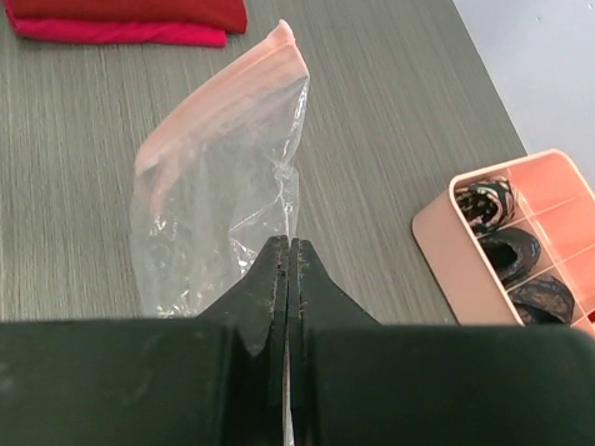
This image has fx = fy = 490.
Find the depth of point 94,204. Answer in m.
Roughly 0.415 meters
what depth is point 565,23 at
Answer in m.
Roughly 0.651 meters
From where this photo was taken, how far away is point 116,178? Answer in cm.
Roughly 43.2 centimeters
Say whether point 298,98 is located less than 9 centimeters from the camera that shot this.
No
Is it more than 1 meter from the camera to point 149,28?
No
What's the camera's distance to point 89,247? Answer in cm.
Roughly 39.9 centimeters
